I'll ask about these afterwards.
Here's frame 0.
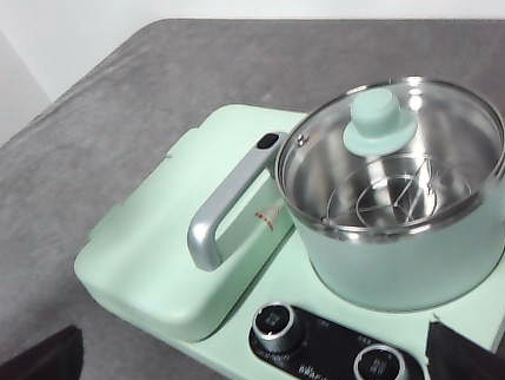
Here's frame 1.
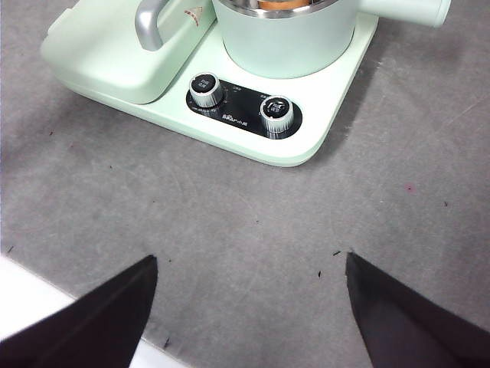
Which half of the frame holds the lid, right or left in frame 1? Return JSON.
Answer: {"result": "left"}
